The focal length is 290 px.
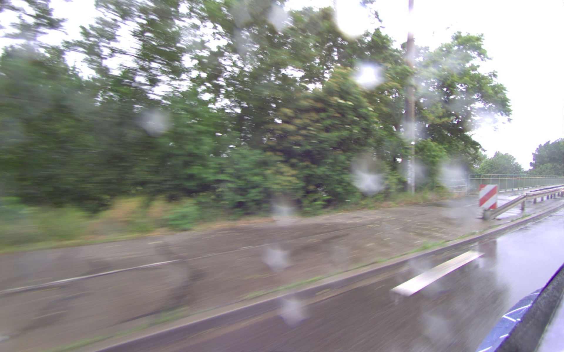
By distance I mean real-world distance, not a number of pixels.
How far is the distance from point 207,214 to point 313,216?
3.28 m

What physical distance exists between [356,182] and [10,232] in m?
8.84

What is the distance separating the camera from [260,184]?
830cm

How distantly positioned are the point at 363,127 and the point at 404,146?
3945 millimetres

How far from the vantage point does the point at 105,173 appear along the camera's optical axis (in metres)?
7.14

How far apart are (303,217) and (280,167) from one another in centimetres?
159

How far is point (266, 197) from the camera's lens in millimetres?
8486

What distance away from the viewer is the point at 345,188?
998 cm

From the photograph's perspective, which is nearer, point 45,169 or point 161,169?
point 161,169

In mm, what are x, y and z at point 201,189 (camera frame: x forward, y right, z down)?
(7765, -2036, 437)

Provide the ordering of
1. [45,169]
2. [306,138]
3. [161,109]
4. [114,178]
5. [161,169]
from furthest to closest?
[45,169] → [306,138] → [161,169] → [114,178] → [161,109]

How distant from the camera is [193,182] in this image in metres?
7.28

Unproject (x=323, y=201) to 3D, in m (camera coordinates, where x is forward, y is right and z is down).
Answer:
(10.97, 1.70, 1.06)

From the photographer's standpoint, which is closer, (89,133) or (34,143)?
(89,133)

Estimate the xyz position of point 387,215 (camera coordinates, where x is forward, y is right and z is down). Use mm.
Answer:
(9415, 3524, 1333)

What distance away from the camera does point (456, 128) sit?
736 inches

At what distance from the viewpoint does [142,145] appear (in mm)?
7191

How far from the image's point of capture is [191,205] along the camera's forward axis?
732 centimetres

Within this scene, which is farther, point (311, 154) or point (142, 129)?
point (311, 154)

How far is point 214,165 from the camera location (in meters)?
7.34

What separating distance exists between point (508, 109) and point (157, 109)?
18.2 meters

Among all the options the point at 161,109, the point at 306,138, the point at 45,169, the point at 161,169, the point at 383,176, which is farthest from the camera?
the point at 383,176

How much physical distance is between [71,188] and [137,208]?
2.83m
